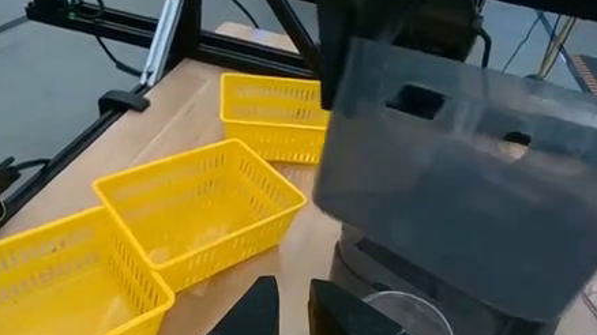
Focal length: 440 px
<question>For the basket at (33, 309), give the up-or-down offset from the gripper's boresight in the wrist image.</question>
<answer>The TCP, moving up or down in the tool frame to center on the basket at (33, 309), needs to go 5.1 in down.</answer>
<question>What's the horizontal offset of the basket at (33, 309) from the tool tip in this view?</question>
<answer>Compared with the fingertips, the basket at (33, 309) sits off to the side by 7.2 in left.</answer>
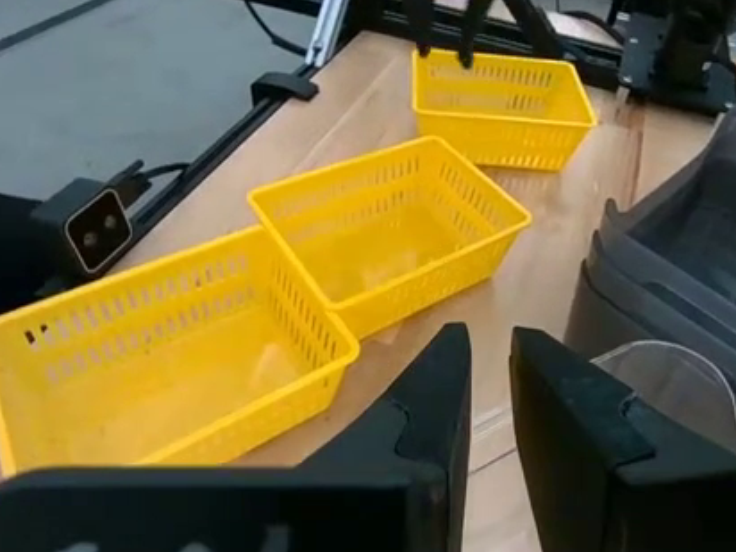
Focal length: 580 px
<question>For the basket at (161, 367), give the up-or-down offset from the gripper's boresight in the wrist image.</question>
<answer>The TCP, moving up or down in the tool frame to center on the basket at (161, 367), needs to go 5.0 in down.</answer>
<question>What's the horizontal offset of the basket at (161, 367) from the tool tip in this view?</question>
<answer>Compared with the fingertips, the basket at (161, 367) sits off to the side by 6.8 in left.</answer>
